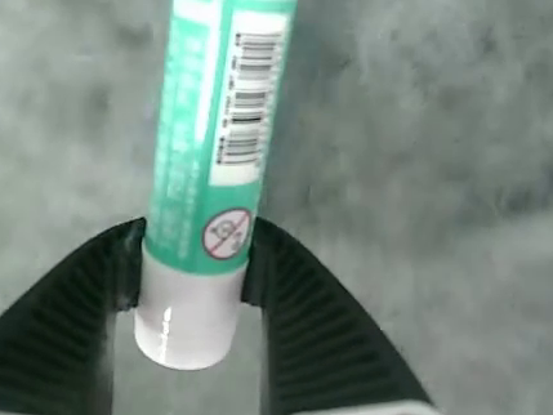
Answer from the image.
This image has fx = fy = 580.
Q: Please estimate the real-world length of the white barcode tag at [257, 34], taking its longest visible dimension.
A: 3.0 cm
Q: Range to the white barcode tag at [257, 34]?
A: 9.2 cm
